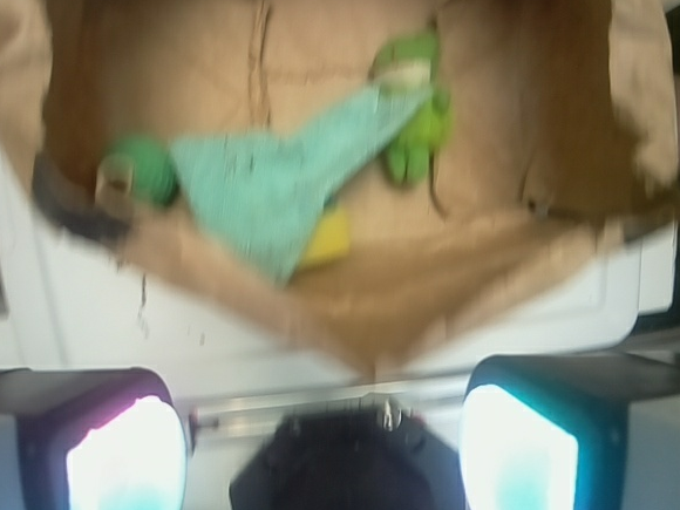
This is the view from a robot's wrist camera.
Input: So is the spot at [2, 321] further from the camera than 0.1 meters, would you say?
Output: yes
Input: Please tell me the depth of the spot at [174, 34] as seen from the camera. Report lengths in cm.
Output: It's about 21 centimeters away.
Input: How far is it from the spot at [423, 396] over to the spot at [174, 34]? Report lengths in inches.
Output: Roughly 10 inches in a straight line.
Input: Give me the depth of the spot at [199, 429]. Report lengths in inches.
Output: Estimated at 8 inches.
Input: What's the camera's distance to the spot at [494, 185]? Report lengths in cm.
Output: 24 centimeters from the camera.
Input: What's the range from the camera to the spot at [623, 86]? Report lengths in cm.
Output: Close to 13 centimeters.
